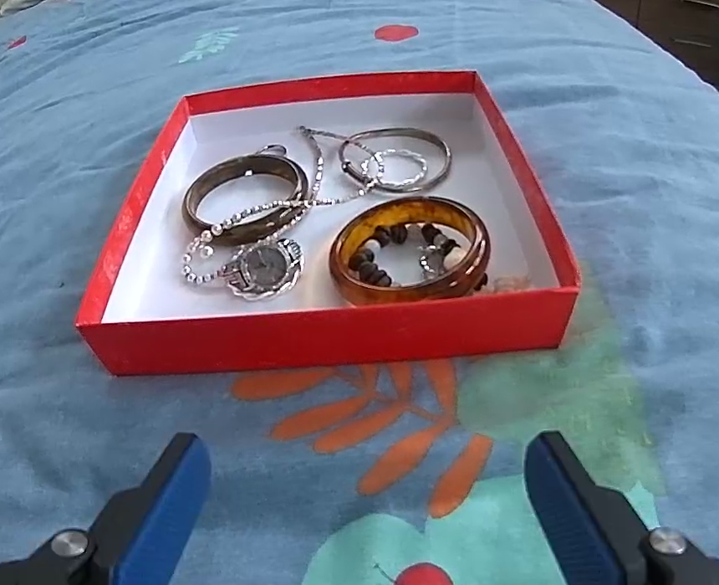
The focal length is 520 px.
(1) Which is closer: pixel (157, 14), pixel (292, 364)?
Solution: pixel (292, 364)
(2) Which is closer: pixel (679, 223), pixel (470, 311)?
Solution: pixel (470, 311)
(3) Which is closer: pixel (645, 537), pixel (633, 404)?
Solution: pixel (645, 537)
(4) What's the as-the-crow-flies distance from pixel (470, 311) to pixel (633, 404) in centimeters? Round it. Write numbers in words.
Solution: eight centimetres
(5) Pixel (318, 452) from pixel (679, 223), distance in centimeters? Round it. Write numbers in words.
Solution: twenty-two centimetres
